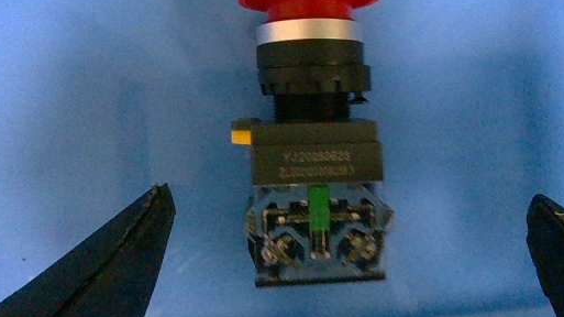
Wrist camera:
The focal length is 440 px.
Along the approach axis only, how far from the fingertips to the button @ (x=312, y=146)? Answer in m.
It's 0.012 m.

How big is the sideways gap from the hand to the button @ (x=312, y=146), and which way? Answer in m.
It's 0.006 m to the left.

